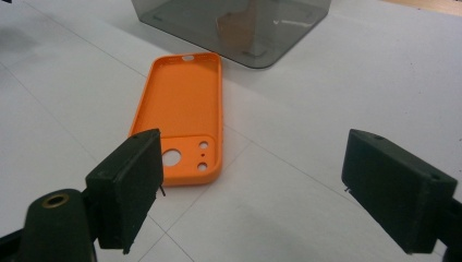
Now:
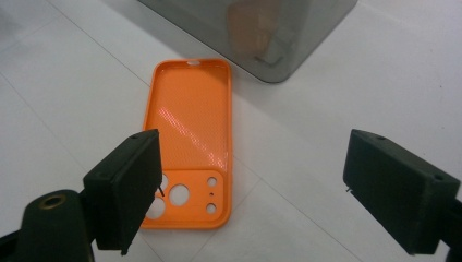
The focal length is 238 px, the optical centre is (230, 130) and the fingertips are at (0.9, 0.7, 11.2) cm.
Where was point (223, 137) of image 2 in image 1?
[214, 111]
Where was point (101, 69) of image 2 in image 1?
[105, 68]
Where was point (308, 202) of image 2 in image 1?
[300, 158]
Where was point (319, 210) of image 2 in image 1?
[311, 164]
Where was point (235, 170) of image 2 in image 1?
[226, 135]
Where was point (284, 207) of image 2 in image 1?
[276, 164]
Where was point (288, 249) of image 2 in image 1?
[282, 200]
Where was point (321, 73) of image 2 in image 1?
[303, 61]
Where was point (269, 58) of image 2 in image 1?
[255, 51]
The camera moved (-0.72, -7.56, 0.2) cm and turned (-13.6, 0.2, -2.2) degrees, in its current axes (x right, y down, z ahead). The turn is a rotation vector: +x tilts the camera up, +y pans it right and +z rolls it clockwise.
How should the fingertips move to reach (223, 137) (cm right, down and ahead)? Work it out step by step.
Same point in image 1: (214, 111)
Lens distortion: small
Corrected for the turn = (214, 111) rotated by (13.6, -0.2, 2.2) degrees = (214, 51)
Disparity in y = 51 - 137 = -86 px
Pixels from centre = 51 - 130 = -79 px
Depth = (focal length × move down - pixels from centre × move ahead) / disparity = (238 × (-7.56) - (-79) × 0.2) / (-86) = (-1799.28 - (-15.8)) / (-86) = -1783.48 / (-86) = 20.7 cm
Right of the camera = (x - centre x) × depth / focal length = (223 - 230) × 20.7 / 238 = -0.6 cm
Down from the camera = (y - centre y) × depth / focal length = (137 - 130) × 20.7 / 238 = 0.6 cm
Offset = (right, down, depth) - fingertips = (-0.6, 0.6, 20.7) - (0.9, 0.7, 11.2) = (-1.5, -0.1, 9.5) cm
Between the fingers? no
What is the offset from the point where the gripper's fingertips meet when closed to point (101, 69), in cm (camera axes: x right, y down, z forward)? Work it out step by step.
Same point in image 1: (105, 68)
Lens distortion: small
Corrected for the turn = (105, 68) rotated by (13.6, -0.2, 2.2) degrees = (95, -3)
Disparity in y = -3 - 69 = -72 px
Pixels from centre = -3 - 130 = -133 px
Depth = (focal length × move down - pixels from centre × move ahead) / disparity = (238 × (-7.56) - (-133) × 0.2) / (-72) = (-1799.28 - (-26.6)) / (-72) = -1772.68 / (-72) = 24.6 cm
Right of the camera = (x - centre x) × depth / focal length = (101 - 230) × 24.6 / 238 = -13.3 cm
Down from the camera = (y - centre y) × depth / focal length = (69 - 130) × 24.6 / 238 = -6.3 cm
Offset = (right, down, depth) - fingertips = (-13.3, -6.3, 24.6) - (0.9, 0.7, 11.2) = (-14.2, -7.0, 13.4) cm
Between the fingers? no
